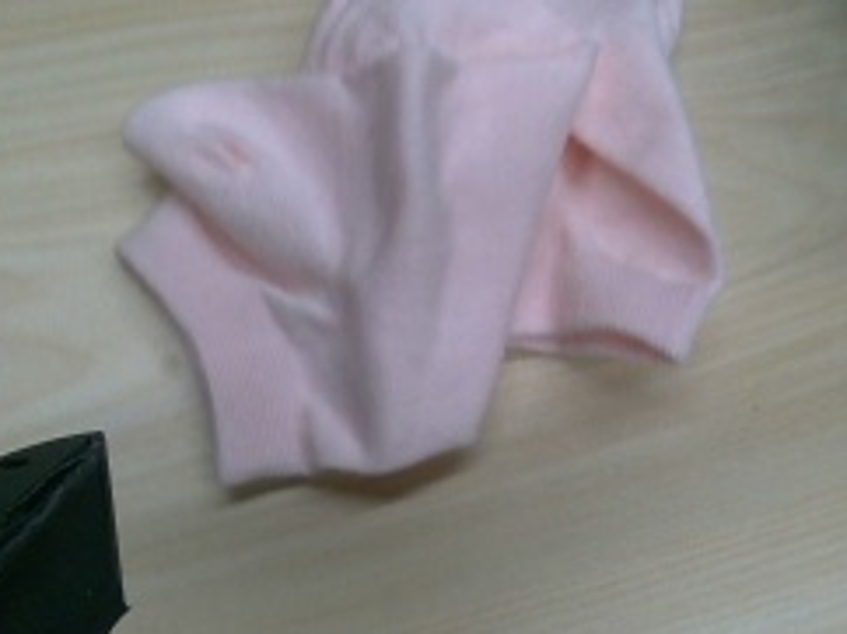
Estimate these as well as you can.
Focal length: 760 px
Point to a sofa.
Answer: not in the image
Do you see a pink sock anywhere?
Answer: yes
